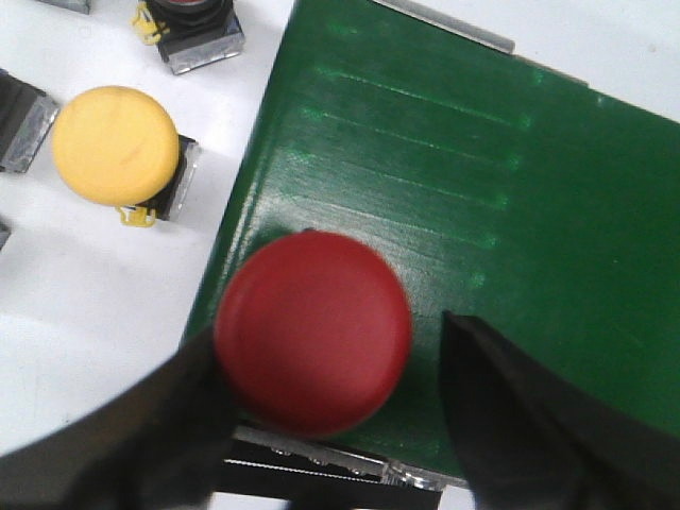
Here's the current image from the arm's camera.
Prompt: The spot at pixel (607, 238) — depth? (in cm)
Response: 19.6

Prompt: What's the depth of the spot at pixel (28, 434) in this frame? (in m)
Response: 0.226

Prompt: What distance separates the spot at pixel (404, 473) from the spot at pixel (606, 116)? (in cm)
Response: 14.9

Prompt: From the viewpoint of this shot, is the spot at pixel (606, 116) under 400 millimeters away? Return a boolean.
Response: True

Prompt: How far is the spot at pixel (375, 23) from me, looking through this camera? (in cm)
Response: 18.3

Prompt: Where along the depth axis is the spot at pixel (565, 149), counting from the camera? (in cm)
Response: 19.3

